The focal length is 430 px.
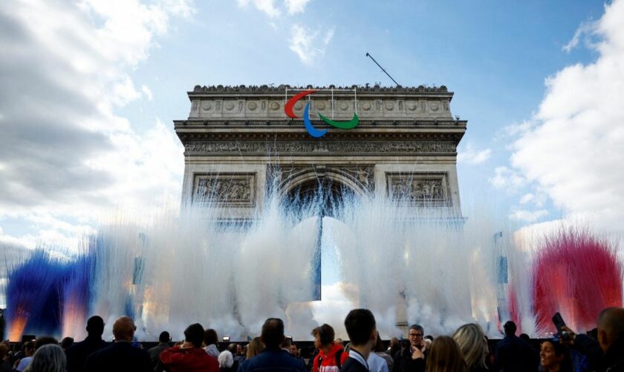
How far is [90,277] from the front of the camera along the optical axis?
20.7 meters

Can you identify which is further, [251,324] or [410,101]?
[410,101]

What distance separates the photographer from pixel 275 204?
2286cm

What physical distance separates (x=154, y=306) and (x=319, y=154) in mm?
11251

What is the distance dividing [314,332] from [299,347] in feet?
27.1

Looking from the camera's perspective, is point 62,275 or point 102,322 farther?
point 62,275

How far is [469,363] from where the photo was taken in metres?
3.11

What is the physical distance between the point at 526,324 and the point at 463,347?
716 inches

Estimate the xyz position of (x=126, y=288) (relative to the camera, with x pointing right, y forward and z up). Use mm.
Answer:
(-8017, 18812, -4418)

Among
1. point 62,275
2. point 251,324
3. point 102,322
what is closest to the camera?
point 102,322

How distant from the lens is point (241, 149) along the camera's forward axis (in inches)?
942

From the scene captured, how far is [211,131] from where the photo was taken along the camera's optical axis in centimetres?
2367

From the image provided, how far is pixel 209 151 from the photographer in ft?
78.5

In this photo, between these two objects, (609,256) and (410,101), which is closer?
(609,256)

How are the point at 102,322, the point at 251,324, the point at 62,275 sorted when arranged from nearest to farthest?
the point at 102,322, the point at 251,324, the point at 62,275

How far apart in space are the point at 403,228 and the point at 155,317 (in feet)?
38.0

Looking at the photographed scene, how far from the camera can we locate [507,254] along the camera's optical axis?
64.4 ft

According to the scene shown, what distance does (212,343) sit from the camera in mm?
5906

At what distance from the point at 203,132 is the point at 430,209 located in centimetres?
1283

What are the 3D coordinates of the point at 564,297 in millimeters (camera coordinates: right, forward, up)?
(11172, 19266, -4920)

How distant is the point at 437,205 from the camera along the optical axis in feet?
74.9

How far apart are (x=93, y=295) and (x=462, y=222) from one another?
17.8m

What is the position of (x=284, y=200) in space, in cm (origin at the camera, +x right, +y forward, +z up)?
(-145, 2323, -77)
